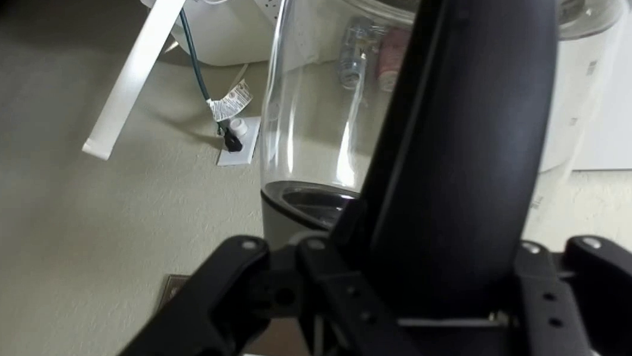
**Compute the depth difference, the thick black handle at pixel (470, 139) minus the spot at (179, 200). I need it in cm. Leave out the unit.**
-69.3

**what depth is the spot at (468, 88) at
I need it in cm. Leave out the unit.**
11.1

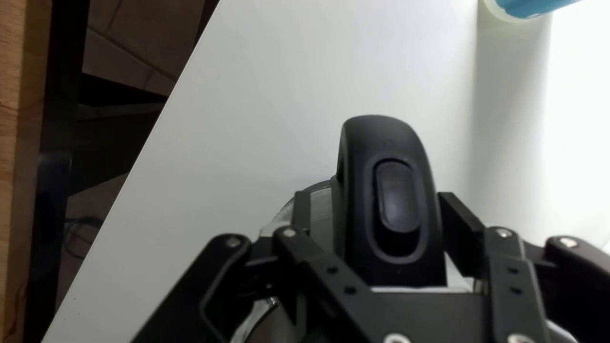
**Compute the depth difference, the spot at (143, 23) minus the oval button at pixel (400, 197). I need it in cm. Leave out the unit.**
87.3

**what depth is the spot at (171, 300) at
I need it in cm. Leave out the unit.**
8.9

